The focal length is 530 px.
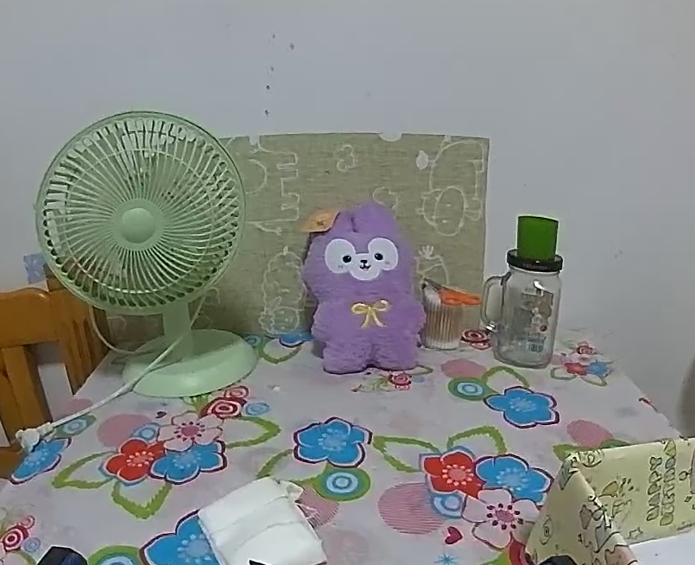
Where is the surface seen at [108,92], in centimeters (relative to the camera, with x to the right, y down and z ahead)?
(-31.9, -28.1, 65.6)

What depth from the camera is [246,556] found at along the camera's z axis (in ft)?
1.034

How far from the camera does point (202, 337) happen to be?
69.9 centimetres

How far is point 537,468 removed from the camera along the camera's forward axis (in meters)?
0.442

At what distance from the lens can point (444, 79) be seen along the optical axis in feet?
2.270

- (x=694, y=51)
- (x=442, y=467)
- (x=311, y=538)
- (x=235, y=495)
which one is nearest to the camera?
(x=311, y=538)

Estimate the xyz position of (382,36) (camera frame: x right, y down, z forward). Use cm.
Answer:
(5.1, -33.9, 67.1)

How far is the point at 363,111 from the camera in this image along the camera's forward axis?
0.697 metres

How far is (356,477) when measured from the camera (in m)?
0.436

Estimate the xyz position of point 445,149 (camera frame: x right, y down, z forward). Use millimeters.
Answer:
(135, -189, 719)

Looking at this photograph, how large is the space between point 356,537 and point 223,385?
296 millimetres

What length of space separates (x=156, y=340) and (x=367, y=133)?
0.398 meters

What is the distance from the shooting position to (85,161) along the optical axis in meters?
0.466

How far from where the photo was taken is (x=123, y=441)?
48.8 centimetres

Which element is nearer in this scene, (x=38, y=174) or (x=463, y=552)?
(x=463, y=552)

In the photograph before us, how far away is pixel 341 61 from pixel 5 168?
1.648ft

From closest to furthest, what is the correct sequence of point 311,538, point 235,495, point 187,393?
point 311,538 < point 235,495 < point 187,393

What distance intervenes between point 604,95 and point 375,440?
61.2 cm

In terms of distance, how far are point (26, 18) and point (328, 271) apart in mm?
586

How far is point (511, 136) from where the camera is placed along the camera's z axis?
718 millimetres

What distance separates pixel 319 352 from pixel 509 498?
350 mm

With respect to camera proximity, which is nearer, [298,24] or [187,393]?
[187,393]

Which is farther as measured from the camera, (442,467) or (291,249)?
(291,249)
